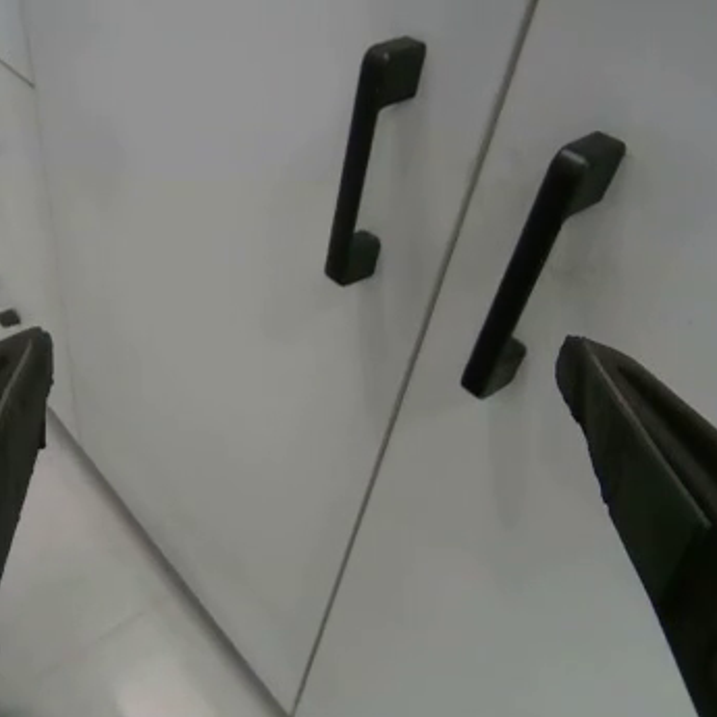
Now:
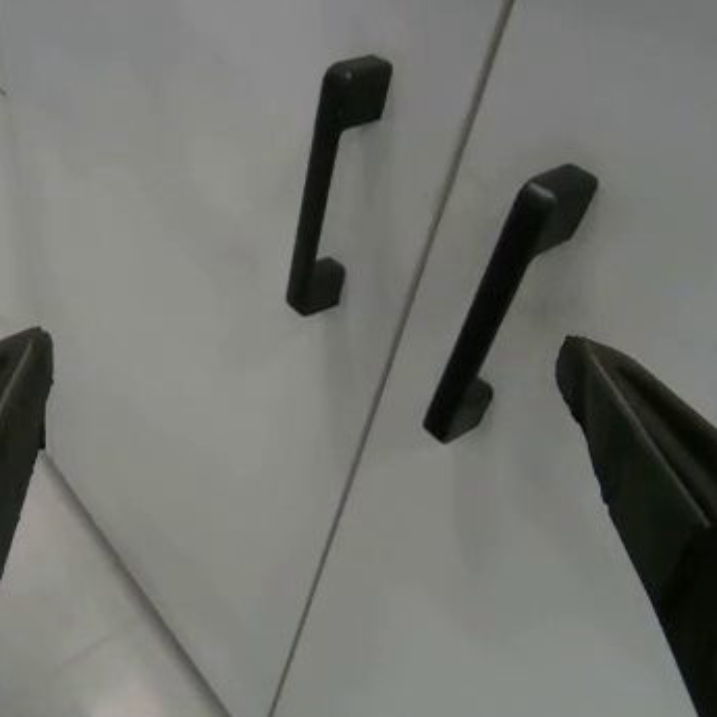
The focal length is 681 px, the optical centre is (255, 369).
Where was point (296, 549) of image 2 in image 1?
[330, 514]
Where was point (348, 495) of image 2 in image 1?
[382, 458]
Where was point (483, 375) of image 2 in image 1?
[517, 335]
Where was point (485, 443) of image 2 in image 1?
[519, 399]
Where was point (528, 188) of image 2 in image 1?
[561, 154]
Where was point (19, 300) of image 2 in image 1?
[45, 287]
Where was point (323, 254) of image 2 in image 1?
[359, 228]
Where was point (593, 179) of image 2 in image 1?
[621, 145]
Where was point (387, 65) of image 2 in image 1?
[421, 45]
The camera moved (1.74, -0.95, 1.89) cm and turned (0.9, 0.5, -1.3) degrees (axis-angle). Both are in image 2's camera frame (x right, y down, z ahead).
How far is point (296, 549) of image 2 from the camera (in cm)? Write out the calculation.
Match in image 1: (330, 514)
Lens distortion: small
With the camera's turn undone = (330, 514) rotated by (-0.9, -0.5, 1.3) degrees = (321, 527)
Disparity in x = 321 − 296 = 25 px
Pixels from centre = 321 − 255 = 66 px
Depth = (focal length × move right − pixels from centre × move ahead) / disparity = (681 × 1.74 − 66 × 1.89) / 25 = (1184.94 − 124.74) / 25 = 1060.2 / 25 = 42.4 cm
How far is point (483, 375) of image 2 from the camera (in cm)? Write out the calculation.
Match in image 1: (517, 335)
Lens distortion: small
With the camera's turn undone = (517, 335) rotated by (-0.9, -0.5, 1.3) degrees = (511, 352)
Disparity in x = 511 − 483 = 28 px
Pixels from centre = 511 − 255 = 256 px
Depth = (focal length × move right − pixels from centre × move ahead) / disparity = (681 × 1.74 − 256 × 1.89) / 28 = (1184.94 − 483.84) / 28 = 701.1 / 28 = 25.0 cm
